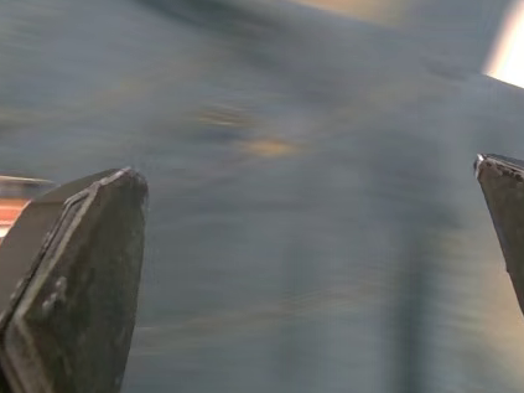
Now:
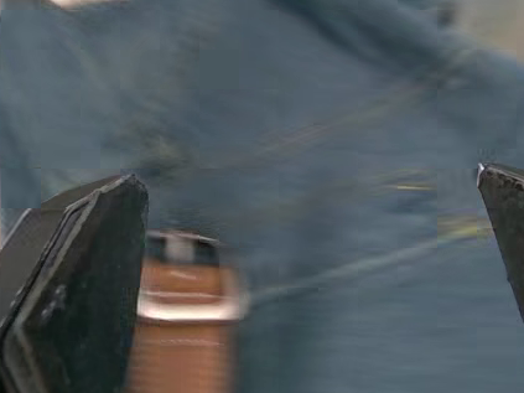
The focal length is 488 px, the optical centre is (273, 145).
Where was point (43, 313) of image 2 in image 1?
on the gripper
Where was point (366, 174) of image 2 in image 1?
[180, 114]
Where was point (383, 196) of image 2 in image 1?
[195, 130]
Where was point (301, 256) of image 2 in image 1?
hidden
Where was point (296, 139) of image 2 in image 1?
[118, 93]
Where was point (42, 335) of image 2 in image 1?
on the gripper
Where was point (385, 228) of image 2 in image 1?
[195, 155]
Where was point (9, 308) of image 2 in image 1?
on the gripper
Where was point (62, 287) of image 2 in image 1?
on the gripper
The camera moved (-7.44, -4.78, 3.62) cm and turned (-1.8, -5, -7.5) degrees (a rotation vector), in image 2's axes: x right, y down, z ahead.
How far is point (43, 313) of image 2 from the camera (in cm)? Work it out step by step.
Same point in image 1: it moves with the camera, so can't triangulate
Depth ≈ 6.0 cm
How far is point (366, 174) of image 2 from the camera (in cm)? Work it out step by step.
Same point in image 1: (180, 114)
Lens distortion: small
Corrected for the turn = (180, 114) rotated by (1.8, 5, 7.5) degrees = (229, 90)
Shift in x = 229 − 366 = -137 px
Pixels from centre = 229 − 273 = -44 px
Depth = (focal length × move right − pixels from centre × move ahead) ÷ shift = (488 × (-7.44) − (-44) × 3.62) ÷ (-137) = (-3630.72 − (-159.28)) ÷ (-137) = -3471.44 ÷ (-137) = 25.3 cm
